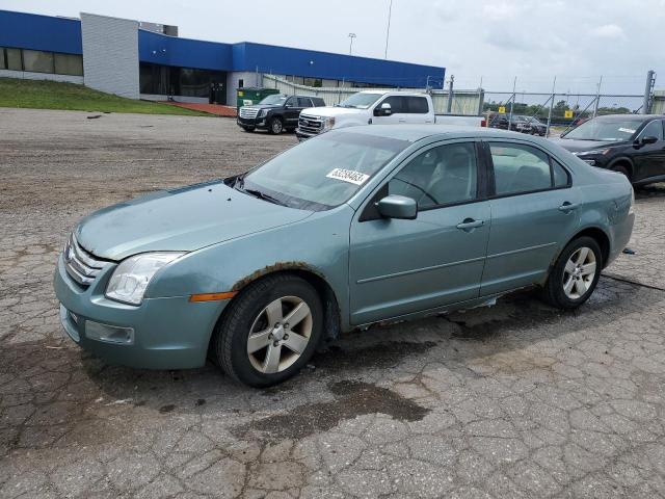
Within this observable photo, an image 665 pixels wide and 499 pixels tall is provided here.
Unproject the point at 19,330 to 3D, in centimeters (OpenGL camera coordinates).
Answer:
(-229, -59, -415)

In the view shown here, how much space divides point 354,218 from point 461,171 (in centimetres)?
110

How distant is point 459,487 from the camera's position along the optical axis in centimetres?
270

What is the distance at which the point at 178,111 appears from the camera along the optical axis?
37906 mm

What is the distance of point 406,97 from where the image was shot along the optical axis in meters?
18.1

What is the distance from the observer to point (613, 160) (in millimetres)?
10852

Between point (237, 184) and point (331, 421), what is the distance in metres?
2.06

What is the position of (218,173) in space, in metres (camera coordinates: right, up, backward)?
(-2.45, 1.65, -12.26)

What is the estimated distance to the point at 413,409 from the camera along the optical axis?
337 cm

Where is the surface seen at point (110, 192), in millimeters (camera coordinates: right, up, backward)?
(-3680, 939, -9438)

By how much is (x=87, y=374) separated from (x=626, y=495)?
3087mm

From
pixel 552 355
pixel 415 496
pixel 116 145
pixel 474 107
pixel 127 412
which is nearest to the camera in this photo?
pixel 415 496

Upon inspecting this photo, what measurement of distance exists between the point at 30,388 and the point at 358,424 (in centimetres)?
196

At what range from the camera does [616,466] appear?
292 centimetres

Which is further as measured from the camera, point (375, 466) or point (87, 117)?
point (87, 117)

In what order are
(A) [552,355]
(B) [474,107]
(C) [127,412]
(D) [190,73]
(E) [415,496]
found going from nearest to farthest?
(E) [415,496] < (C) [127,412] < (A) [552,355] < (B) [474,107] < (D) [190,73]

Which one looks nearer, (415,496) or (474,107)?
(415,496)

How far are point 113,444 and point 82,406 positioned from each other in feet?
1.49

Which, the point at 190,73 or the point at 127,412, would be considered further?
the point at 190,73

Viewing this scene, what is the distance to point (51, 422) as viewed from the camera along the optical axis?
120 inches

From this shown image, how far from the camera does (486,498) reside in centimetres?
263

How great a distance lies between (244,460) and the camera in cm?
282

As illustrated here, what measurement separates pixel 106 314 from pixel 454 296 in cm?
241
